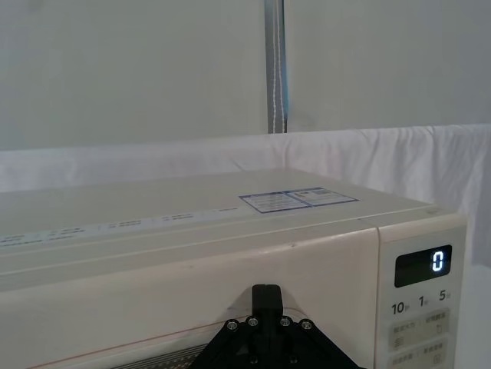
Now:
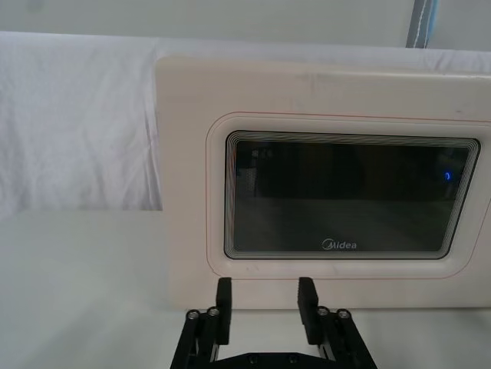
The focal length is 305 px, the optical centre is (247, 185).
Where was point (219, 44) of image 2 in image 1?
[19, 155]
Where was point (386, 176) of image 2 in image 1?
out of view
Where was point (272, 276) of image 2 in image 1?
out of view
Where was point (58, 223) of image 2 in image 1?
out of view
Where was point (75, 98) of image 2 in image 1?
out of view
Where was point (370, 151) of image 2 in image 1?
out of view
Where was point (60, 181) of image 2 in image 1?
out of view
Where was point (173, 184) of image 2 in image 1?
out of view
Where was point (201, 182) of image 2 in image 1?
out of view
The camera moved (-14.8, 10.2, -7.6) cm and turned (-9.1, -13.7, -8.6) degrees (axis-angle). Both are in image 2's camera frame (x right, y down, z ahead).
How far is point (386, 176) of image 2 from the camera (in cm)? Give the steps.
In image 1: out of view, so can't triangulate
Depth by eye ≈ 27.5 cm
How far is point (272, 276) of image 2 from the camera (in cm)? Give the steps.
In image 1: out of view, so can't triangulate
Depth by eye ≈ 30.0 cm
